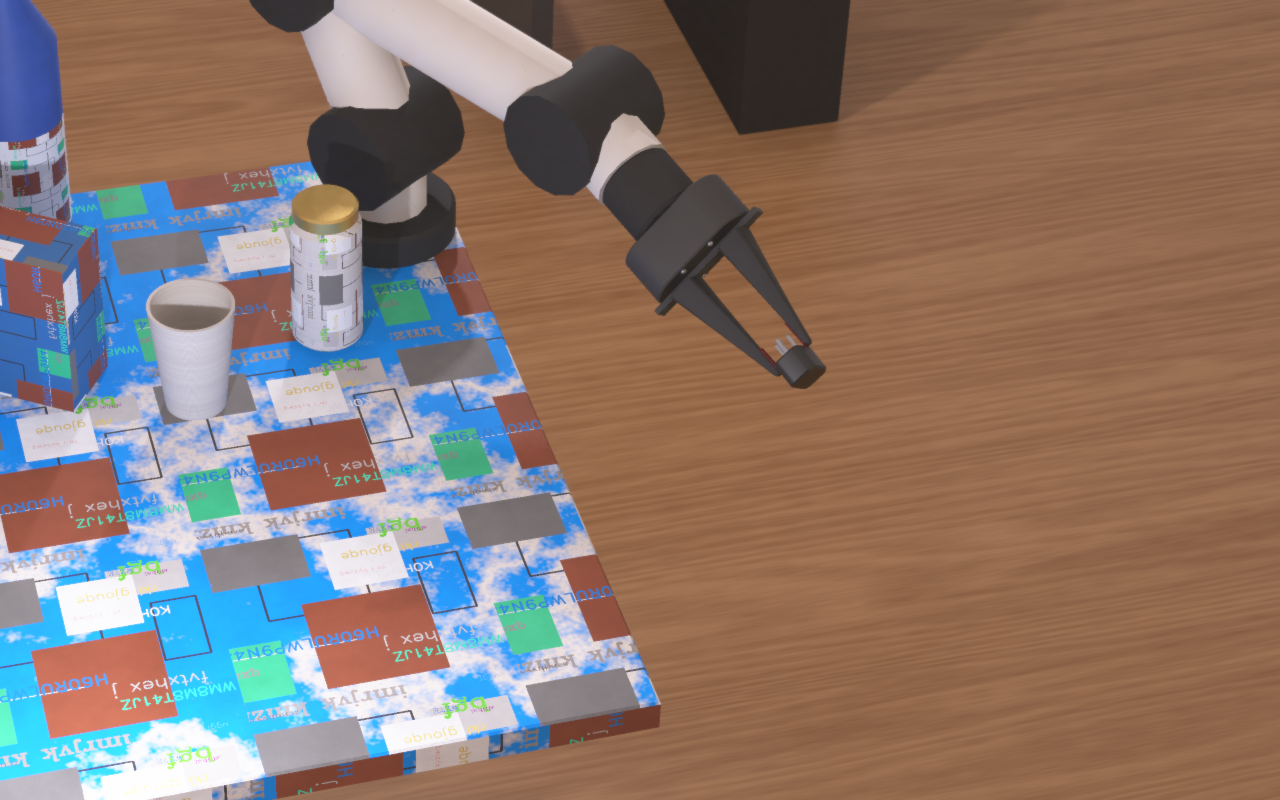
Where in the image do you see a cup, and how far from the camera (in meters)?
[192,345], 2.683 meters

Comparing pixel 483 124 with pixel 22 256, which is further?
pixel 483 124

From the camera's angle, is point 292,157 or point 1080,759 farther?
point 292,157

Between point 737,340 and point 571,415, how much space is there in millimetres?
1536

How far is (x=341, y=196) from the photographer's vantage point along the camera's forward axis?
276.5cm

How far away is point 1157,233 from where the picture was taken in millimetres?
4634

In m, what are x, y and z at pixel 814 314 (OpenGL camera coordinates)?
(0.245, 0.120, -4.447)

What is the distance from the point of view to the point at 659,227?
2.74m

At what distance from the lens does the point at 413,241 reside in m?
2.91

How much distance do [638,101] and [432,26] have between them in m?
0.19

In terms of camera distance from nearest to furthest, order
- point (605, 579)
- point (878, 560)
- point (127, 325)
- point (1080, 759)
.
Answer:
point (605, 579), point (127, 325), point (1080, 759), point (878, 560)

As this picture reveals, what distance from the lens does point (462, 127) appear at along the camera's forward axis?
2.92 metres

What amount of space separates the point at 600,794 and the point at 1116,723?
25.33 inches

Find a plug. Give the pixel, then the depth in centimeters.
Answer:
(799,364), 268.8 centimeters

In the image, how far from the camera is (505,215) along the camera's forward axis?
4.59m

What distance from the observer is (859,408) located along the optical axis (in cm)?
429.2

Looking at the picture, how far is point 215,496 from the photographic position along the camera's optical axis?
8.772 ft

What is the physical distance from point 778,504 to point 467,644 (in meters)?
1.62

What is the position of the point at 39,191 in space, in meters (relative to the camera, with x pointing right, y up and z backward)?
(-0.538, 0.187, -2.833)
